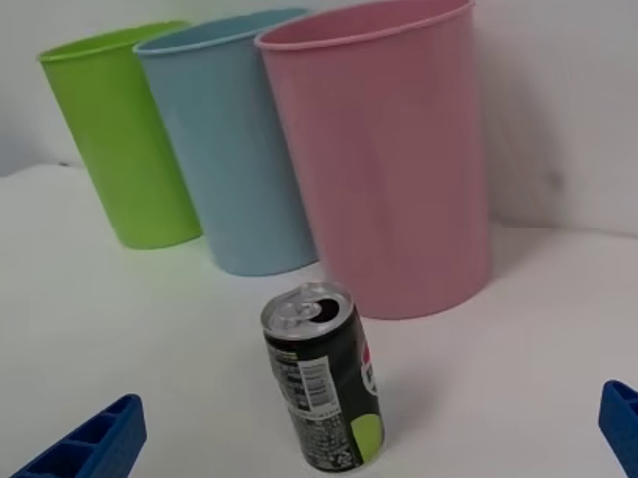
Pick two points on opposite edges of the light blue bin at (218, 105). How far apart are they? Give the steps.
Physical size ≈ 26.2 cm
Opposite edges: (218, 21), (266, 273)
Size in the image = √((266 − 218)² + (273 − 21)²) = 257 px
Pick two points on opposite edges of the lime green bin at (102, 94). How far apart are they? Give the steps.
Physical size ≈ 26.1 cm
Opposite edges: (110, 33), (151, 246)
Size in the image = √((151 − 110)² + (246 − 33)²) = 217 px
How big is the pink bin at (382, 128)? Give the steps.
Physical size ≈ 26.4 cm
Opposite edges: (362, 5), (414, 315)
Size in the image = √((414 − 362)² + (315 − 5)²) = 314 px
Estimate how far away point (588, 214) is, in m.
0.548
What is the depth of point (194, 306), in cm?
56.5
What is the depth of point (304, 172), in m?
0.464
